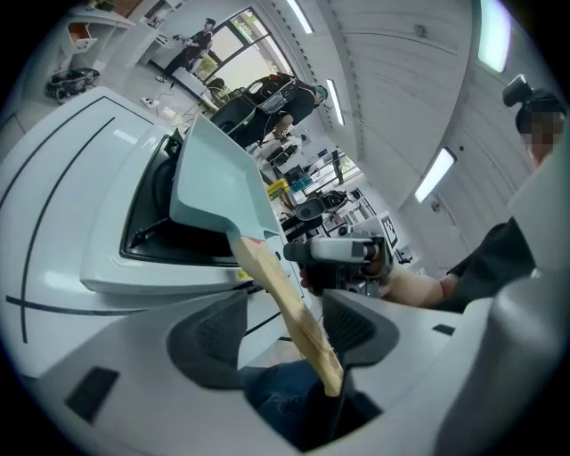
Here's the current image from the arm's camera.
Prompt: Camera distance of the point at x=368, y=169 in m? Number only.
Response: 3.38

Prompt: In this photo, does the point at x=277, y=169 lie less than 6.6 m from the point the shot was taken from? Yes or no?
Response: yes

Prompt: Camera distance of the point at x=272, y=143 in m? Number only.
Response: 3.75

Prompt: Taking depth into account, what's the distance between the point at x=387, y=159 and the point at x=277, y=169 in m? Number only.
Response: 3.44

